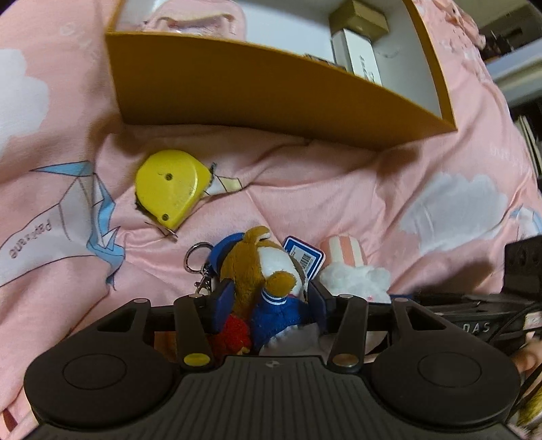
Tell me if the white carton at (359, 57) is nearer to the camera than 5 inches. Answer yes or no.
No
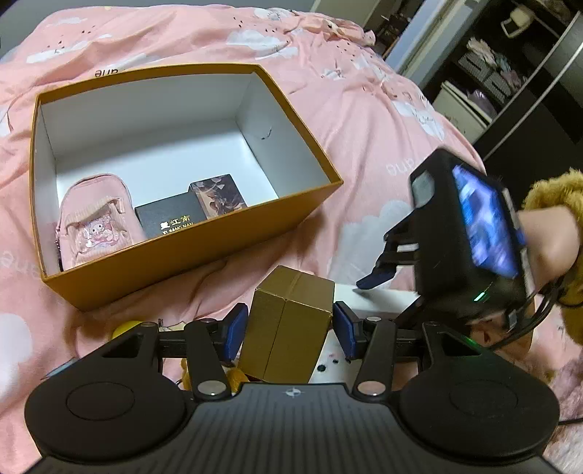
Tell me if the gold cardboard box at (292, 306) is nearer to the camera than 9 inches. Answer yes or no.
Yes
